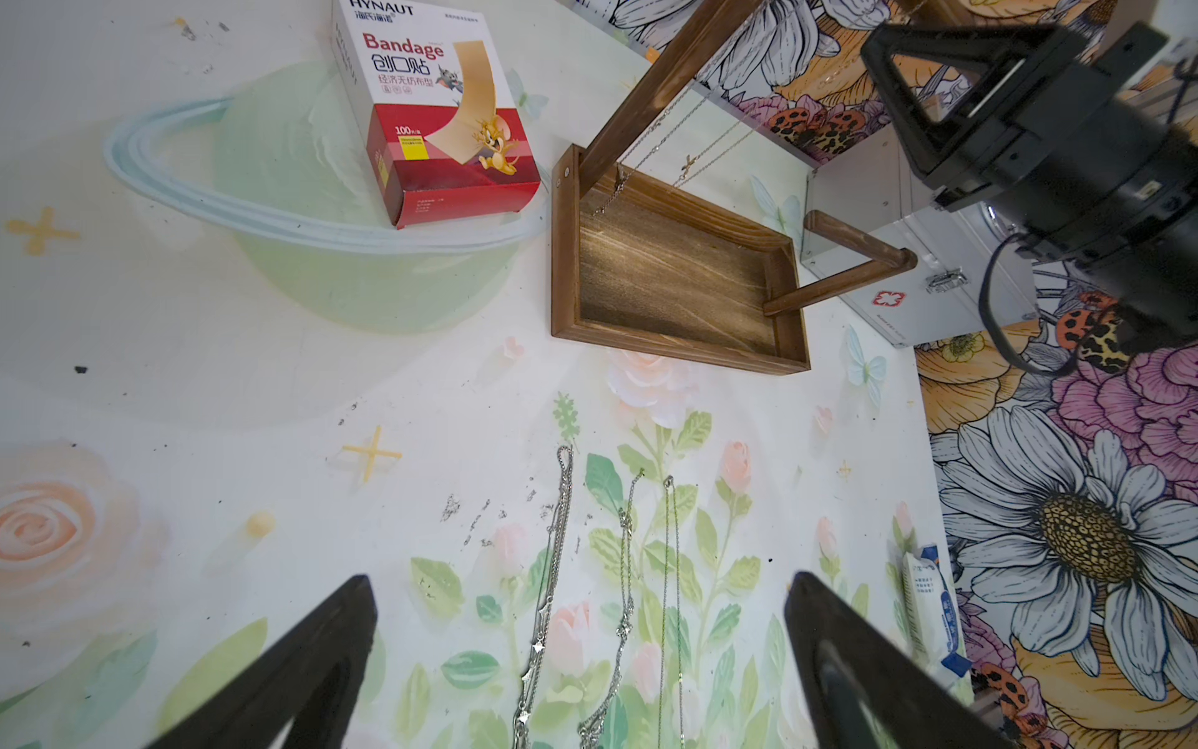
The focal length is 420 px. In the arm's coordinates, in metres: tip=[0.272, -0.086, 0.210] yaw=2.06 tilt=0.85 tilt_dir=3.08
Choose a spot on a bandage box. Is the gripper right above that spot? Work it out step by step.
Bandage box: pixel (418, 60)
Going straight down, the gripper lands at: (423, 513)
Gap right in the picture: about -0.030 m
Gap up in the picture: about 0.279 m
Picture right, in the arm's axes = (cos(yaw), sin(yaw)) = (cos(2.06), sin(2.06)) = (-0.470, 0.883)
Picture up, in the arm's axes = (-sin(yaw), cos(yaw)) = (-0.883, -0.470)
Move = gap right * picture right + gap up * picture up = -0.030 * (-0.470, 0.883) + 0.279 * (-0.883, -0.470) = (-0.232, -0.158) m
Target = tip + move = (0.272, -0.086) + (-0.232, -0.158) = (0.040, -0.244) m
Distance to move = sqrt((-0.232)^2 + (-0.158)^2) = 0.281 m
Lined up (within 0.02 m)? 0.281 >= 0.02, so no
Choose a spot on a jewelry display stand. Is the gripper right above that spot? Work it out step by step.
Jewelry display stand: pixel (676, 279)
Going straight down, the gripper lands at: (423, 513)
Gap right in the picture: about 0.232 m
Gap up in the picture: about 0.202 m
Picture right, in the arm's axes = (cos(yaw), sin(yaw)) = (cos(2.06), sin(2.06)) = (-0.470, 0.883)
Picture up, in the arm's axes = (-sin(yaw), cos(yaw)) = (-0.883, -0.470)
Move = gap right * picture right + gap up * picture up = 0.232 * (-0.470, 0.883) + 0.202 * (-0.883, -0.470) = (-0.287, 0.110) m
Target = tip + move = (0.272, -0.086) + (-0.287, 0.110) = (-0.015, 0.024) m
Distance to move = sqrt((-0.287)^2 + 0.110^2) = 0.307 m
Lined up (within 0.02 m)? 0.307 >= 0.02, so no
